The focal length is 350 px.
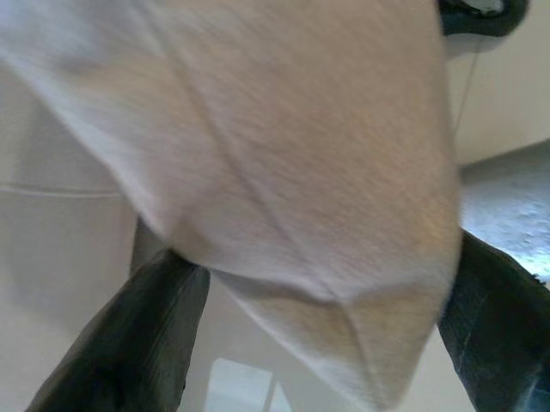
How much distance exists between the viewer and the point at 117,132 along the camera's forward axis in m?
0.066

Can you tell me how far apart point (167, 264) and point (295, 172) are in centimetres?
3.6

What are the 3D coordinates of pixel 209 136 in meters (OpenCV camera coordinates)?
(-0.012, -0.012, 0.062)

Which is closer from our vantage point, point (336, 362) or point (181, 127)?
point (181, 127)

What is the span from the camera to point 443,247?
71 millimetres

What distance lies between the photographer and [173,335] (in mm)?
72

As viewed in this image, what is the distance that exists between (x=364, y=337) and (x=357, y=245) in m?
0.027

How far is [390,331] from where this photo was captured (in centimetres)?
7.8

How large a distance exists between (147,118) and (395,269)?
55 mm

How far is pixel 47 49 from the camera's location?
65 millimetres

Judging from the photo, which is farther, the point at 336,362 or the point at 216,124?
the point at 336,362

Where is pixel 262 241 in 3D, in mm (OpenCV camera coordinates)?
(-3, 7, 68)

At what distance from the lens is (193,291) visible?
0.266ft

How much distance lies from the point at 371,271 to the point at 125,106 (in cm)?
5.6

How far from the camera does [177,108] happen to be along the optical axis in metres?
0.062

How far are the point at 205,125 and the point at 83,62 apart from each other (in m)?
0.026

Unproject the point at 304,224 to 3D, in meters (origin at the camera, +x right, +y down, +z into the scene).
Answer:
(0.005, 0.003, 0.065)

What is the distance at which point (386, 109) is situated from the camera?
6.1 cm

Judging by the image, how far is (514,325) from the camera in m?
0.065

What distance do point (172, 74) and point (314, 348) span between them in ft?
0.217
